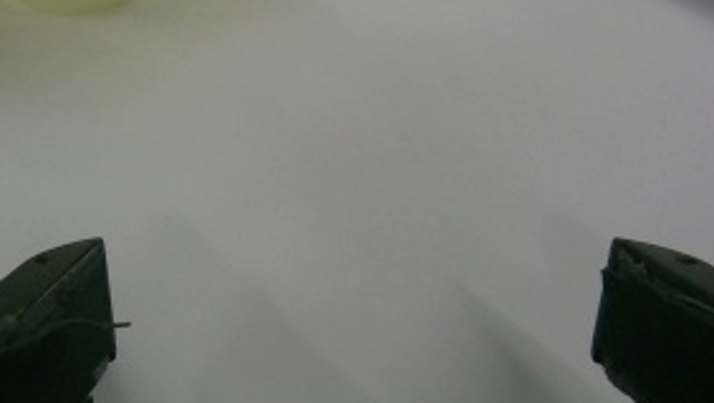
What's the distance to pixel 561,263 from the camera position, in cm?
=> 13.5 centimeters
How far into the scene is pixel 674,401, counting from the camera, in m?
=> 0.077 meters
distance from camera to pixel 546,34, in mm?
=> 170 millimeters
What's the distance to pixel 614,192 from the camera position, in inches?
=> 5.7 inches
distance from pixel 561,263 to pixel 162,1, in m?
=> 0.138 meters
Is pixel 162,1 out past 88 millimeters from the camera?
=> yes
